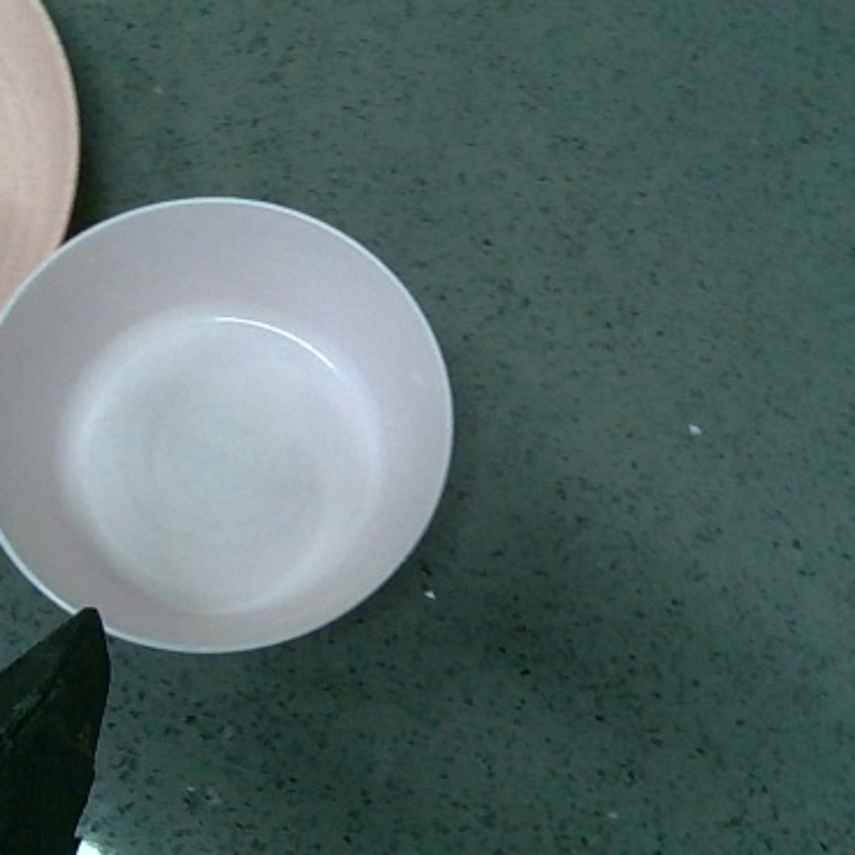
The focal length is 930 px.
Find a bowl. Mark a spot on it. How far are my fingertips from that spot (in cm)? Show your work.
Where the fingertips would meet: pixel (467, 633), depth ~ 10.0 cm
Bowl: pixel (212, 404), depth ~ 26.8 cm
Forward = object depth - fingertip depth = 26.8 - 10.0 = 16.8 cm
Right of the fingertips ~ -6.1 cm
Down from the fingertips ~ -2.9 cm
Distance = sqrt(forward**2 + right**2 + down**2) = sqrt(16.8**2 + (-6.1)**2 + (-2.9)**2) = 18.1 cm
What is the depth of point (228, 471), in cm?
26.4
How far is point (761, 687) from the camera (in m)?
0.269
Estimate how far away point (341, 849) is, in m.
0.241
